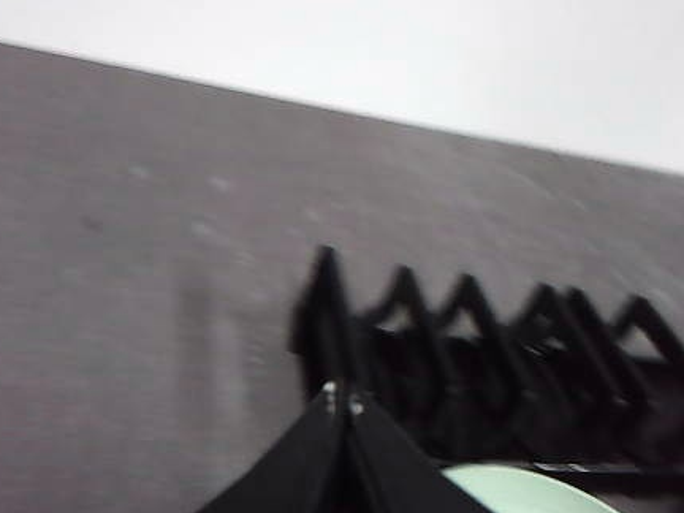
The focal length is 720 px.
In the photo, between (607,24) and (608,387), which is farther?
(607,24)

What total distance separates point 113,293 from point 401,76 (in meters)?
0.447

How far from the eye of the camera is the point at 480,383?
415mm

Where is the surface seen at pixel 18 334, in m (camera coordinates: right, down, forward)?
(-0.182, 0.044, 0.406)

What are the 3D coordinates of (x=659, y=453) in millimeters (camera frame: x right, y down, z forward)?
(197, 123, 447)

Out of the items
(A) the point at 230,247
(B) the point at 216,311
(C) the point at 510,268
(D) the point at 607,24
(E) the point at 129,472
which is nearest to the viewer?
(E) the point at 129,472

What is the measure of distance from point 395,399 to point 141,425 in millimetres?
145

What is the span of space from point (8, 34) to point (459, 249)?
464 millimetres

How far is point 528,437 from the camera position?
0.426 m

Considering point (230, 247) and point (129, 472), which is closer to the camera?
point (129, 472)

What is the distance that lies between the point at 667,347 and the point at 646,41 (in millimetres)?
480

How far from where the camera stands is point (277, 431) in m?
0.406

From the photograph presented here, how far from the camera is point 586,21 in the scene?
78.7 cm

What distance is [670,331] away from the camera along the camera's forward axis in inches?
18.38

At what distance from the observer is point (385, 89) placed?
2.592 ft

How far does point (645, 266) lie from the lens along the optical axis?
27.25 inches

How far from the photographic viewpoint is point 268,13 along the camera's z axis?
2.346 feet

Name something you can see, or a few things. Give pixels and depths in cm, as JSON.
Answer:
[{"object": "green plate", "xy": [545, 505], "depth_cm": 40.0}]
